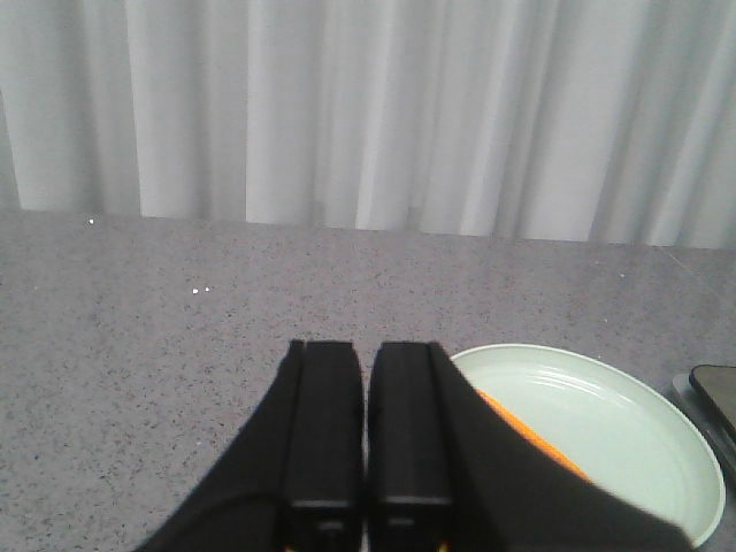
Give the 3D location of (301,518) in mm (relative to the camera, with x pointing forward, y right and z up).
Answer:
(71, -8, -34)

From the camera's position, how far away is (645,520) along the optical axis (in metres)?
0.06

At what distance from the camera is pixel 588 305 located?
1.999ft

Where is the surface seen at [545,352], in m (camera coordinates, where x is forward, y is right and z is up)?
(0.471, 0.147, -0.085)

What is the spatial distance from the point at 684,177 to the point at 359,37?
45.2 centimetres

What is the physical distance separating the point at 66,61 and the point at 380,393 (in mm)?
708

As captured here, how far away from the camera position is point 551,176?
29.20 inches

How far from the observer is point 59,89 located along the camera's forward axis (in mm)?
671

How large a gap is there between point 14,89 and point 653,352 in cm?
74.2

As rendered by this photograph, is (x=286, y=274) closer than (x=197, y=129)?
Yes

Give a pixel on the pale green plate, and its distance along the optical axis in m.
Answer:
[621,427], 0.419 m

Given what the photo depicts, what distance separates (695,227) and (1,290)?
33.12 inches

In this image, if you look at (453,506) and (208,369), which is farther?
(208,369)

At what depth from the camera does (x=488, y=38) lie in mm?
663

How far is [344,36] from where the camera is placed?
66.5cm

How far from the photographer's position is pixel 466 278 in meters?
0.65

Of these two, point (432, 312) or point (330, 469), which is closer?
point (330, 469)

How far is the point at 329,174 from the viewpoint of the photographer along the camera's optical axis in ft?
2.43
